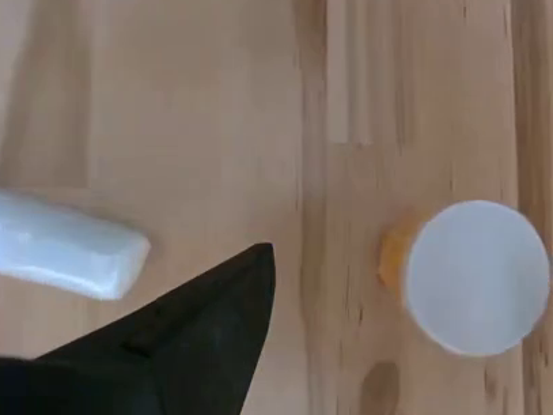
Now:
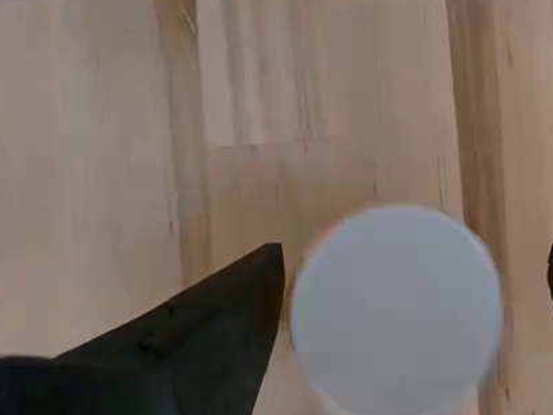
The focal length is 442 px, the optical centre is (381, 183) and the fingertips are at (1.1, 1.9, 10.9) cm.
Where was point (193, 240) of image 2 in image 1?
[312, 217]
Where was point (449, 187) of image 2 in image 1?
[507, 190]
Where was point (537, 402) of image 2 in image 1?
out of view
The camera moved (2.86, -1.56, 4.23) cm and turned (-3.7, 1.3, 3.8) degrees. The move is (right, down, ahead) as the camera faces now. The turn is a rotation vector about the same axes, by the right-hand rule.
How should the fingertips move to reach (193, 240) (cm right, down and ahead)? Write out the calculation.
Same point in image 1: (312, 217)
Lens distortion: small
Without the rotation = (312, 217) rotated by (3.7, -1.3, -3.8) degrees = (303, 193)
Disparity in x = 303 - 193 = 110 px
Pixels from centre = 303 - 381 = -78 px
Depth = (focal length * move right - pixels from centre * move ahead) / disparity = (442 * 2.86 - (-78) * 4.23) / 110 = (1264.12 - (-329.94)) / 110 = 1594.06 / 110 = 14.5 cm
Right of the camera = (x - centre x) * depth / focal length = (193 - 381) * 14.5 / 442 = -6.2 cm
Down from the camera = (y - centre y) * depth / focal length = (240 - 183) * 14.5 / 442 = 1.9 cm
Offset = (right, down, depth) - fingertips = (-6.2, 1.9, 14.5) - (1.1, 1.9, 10.9) = (-7.3, 0.0, 3.6) cm
Between the fingers? no
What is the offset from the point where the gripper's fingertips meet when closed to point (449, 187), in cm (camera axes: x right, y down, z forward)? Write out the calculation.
Same point in image 1: (507, 190)
Lens distortion: small
Without the rotation = (507, 190) rotated by (3.7, -1.3, -3.8) degrees = (496, 154)
Disparity in x = 496 - 449 = 47 px
Pixels from centre = 496 - 381 = 115 px
Depth = (focal length * move right - pixels from centre * move ahead) / disparity = (442 * 2.86 - 115 * 4.23) / 47 = (1264.12 - 486.45) / 47 = 777.67 / 47 = 16.5 cm
Right of the camera = (x - centre x) * depth / focal length = (449 - 381) * 16.5 / 442 = 2.5 cm
Down from the camera = (y - centre y) * depth / focal length = (187 - 183) * 16.5 / 442 = 0.1 cm
Offset = (right, down, depth) - fingertips = (2.5, 0.1, 16.5) - (1.1, 1.9, 10.9) = (1.4, -1.8, 5.6) cm
Between the fingers? no
